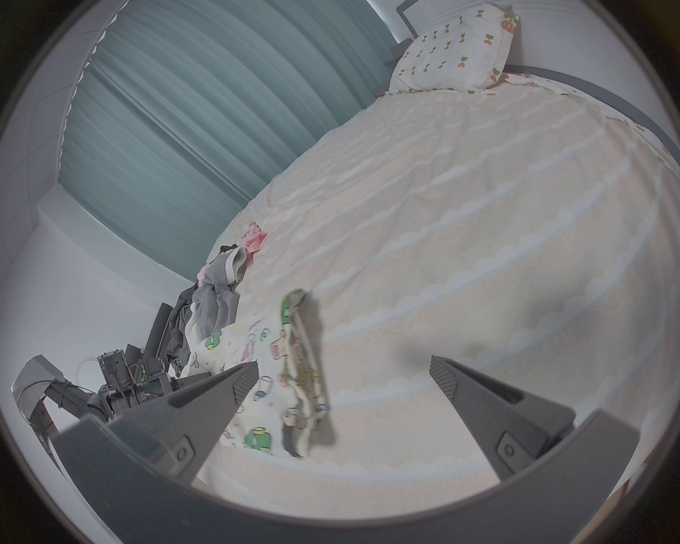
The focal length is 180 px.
Which object has the greater depth, the surface at x=294, y=174 or the surface at x=179, y=195?
Answer:
I'd go with the surface at x=179, y=195.
Which object has the greater depth, the surface at x=358, y=394 or the surface at x=375, y=176?
Answer:
I'd go with the surface at x=375, y=176.
Which object has the greater depth, the surface at x=313, y=364 or the surface at x=301, y=270?
Answer:
I'd go with the surface at x=301, y=270.
